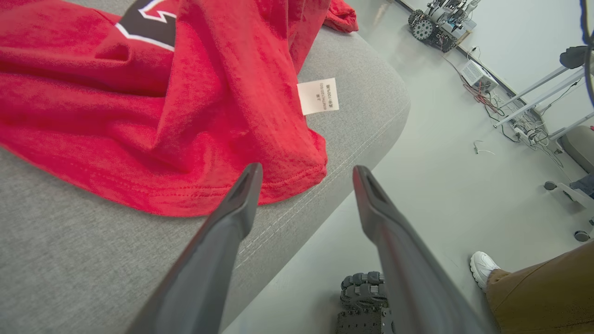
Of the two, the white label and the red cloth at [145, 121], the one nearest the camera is the red cloth.
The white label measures 3.0cm across.
